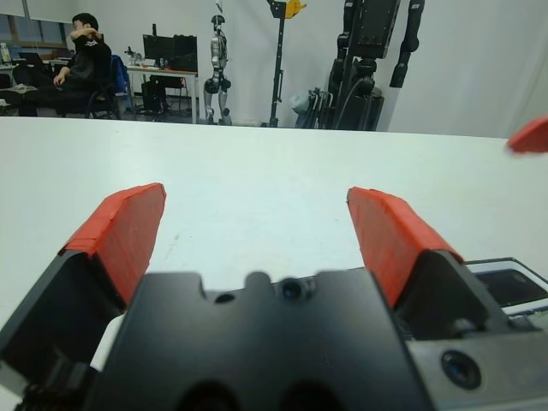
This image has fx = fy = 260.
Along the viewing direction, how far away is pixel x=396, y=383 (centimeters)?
Looks like 4.1 centimeters.
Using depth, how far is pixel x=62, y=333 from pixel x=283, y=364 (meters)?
Around 0.058 meters, point to point.
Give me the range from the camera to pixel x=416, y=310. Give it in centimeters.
Looks like 7.9 centimeters.
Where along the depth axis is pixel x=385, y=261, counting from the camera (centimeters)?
About 9.2 centimeters.
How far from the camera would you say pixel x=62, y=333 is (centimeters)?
About 6.5 centimeters.
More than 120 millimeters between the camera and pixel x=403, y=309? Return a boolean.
false
